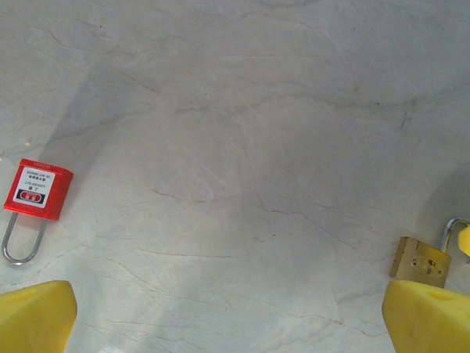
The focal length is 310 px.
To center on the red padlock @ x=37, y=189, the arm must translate left.
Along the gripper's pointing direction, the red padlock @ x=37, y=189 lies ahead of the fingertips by 15.9cm.
